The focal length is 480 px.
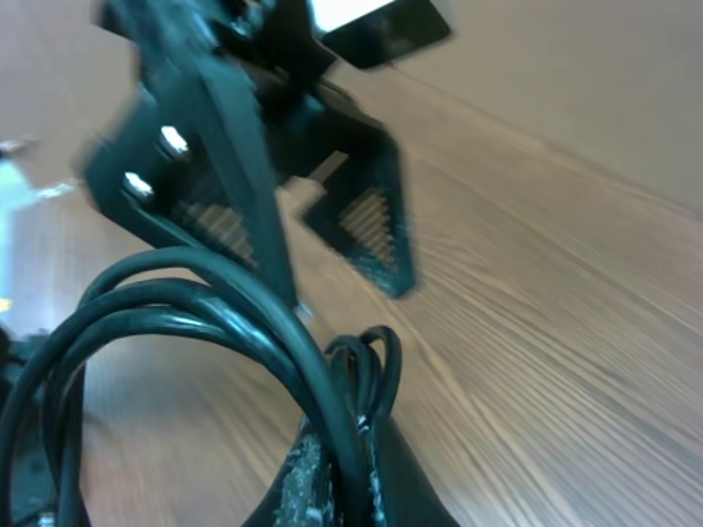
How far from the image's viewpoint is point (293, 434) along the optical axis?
450 millimetres

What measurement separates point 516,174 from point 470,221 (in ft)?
0.411

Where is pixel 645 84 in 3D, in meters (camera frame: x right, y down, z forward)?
(0.355, -0.217, 0.557)

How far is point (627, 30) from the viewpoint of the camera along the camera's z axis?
54.8cm

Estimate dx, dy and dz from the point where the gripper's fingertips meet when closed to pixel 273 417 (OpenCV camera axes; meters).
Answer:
(-0.079, 0.116, 0.371)

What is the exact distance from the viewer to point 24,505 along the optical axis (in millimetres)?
407

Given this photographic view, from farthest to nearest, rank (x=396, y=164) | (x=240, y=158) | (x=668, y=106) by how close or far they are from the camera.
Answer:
(x=668, y=106)
(x=396, y=164)
(x=240, y=158)

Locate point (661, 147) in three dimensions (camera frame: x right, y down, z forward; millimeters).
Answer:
(384, -144, 571)

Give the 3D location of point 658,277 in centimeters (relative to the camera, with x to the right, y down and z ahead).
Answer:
(33.8, 1.5, 50.9)

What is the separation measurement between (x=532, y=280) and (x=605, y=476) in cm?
22.3

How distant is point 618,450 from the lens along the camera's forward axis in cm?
38.6

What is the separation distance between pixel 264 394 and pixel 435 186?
389 mm

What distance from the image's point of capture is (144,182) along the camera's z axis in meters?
0.157

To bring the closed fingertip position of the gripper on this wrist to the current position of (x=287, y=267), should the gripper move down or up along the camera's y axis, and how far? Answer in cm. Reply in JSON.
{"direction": "up", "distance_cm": 3.3}

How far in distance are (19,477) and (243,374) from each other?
21.0 centimetres

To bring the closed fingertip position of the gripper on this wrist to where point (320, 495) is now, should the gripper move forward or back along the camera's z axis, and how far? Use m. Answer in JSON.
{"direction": "back", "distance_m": 0.032}

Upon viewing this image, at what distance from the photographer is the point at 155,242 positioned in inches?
6.24

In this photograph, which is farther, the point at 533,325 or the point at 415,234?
the point at 415,234

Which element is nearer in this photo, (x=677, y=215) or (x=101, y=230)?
(x=677, y=215)

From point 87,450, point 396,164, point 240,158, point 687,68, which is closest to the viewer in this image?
point 240,158

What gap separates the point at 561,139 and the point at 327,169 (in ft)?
1.935

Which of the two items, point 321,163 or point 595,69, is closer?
point 321,163

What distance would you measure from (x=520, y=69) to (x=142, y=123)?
711mm

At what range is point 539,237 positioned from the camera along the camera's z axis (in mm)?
584

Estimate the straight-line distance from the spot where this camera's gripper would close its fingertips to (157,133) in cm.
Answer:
11.2

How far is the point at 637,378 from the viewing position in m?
0.429

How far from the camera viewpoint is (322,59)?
7.88 inches
